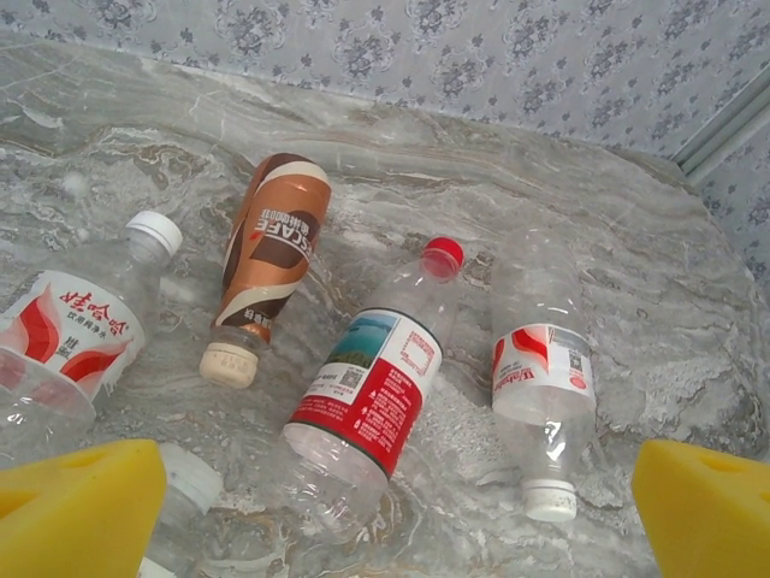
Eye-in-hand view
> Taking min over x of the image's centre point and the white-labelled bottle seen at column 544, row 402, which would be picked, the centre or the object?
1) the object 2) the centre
2
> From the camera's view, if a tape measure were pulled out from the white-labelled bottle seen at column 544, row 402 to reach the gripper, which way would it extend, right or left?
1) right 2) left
2
